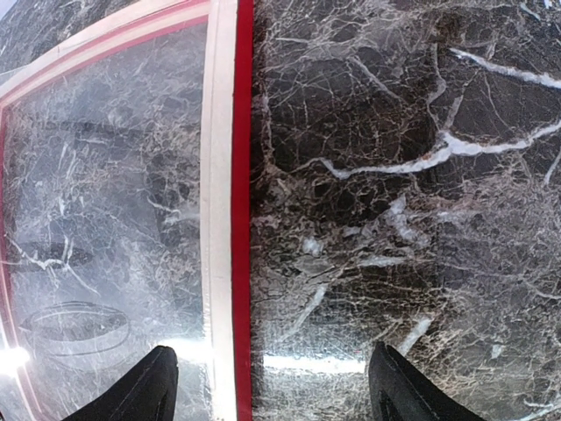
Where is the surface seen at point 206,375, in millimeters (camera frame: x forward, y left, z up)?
(164, 41, -101)

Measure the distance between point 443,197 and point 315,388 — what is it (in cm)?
11.7

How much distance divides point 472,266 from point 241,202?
11.1cm

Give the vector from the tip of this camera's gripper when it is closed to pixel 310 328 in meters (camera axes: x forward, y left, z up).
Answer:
(0.047, -0.019, -0.006)

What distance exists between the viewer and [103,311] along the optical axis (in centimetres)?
19.0

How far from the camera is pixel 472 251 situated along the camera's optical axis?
0.11 m

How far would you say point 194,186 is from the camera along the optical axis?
0.16 metres

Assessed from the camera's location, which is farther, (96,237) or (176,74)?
(96,237)

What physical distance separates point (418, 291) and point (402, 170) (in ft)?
0.18

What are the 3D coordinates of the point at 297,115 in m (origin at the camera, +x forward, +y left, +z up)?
(0.137, -0.012, 0.045)

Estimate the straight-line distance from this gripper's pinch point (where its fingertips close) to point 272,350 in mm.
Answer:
59

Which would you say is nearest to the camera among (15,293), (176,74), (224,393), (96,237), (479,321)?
(479,321)

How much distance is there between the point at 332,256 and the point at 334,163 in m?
0.04

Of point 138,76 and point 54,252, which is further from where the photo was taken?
point 54,252

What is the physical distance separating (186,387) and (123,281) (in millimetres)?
82

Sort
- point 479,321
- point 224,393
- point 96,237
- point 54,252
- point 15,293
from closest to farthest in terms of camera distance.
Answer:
point 479,321 → point 224,393 → point 96,237 → point 54,252 → point 15,293

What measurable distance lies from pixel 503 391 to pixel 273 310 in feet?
0.45

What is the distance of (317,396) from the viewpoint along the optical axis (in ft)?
0.46

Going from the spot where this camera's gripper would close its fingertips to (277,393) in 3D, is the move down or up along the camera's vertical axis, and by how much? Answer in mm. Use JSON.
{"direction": "down", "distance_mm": 51}

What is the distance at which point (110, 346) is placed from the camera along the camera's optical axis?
192mm

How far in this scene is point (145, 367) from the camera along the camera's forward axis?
76mm

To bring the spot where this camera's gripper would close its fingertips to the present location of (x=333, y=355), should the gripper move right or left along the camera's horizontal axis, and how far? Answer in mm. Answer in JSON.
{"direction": "right", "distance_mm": 30}

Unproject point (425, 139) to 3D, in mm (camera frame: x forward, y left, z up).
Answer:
(119, -68, 32)

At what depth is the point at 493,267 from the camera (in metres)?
0.11

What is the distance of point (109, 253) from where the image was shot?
183 millimetres

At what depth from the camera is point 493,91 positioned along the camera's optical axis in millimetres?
106

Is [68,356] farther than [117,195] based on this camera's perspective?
Yes
